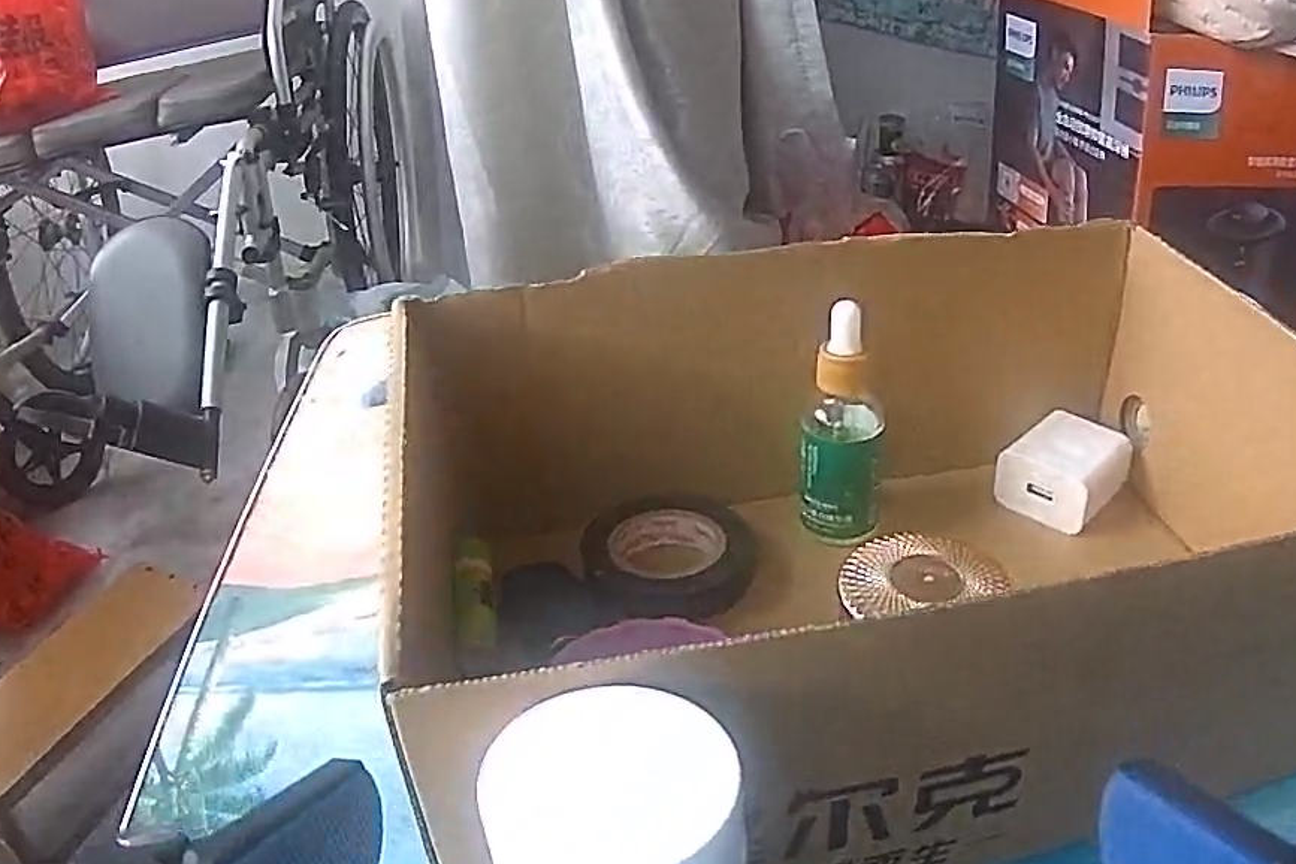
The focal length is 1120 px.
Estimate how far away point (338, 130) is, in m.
1.38
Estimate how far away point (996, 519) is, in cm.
46.6
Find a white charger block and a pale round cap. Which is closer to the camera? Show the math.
White charger block: at (1068, 465), depth ~ 44.9 cm
Pale round cap: at (610, 795), depth ~ 20.8 cm
Comparison: 20.8 < 44.9
Answer: pale round cap
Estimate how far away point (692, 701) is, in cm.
24.1
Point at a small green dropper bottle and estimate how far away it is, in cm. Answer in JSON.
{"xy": [843, 425], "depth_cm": 42.5}
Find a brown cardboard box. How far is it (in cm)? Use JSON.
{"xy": [1233, 621], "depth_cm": 27.6}
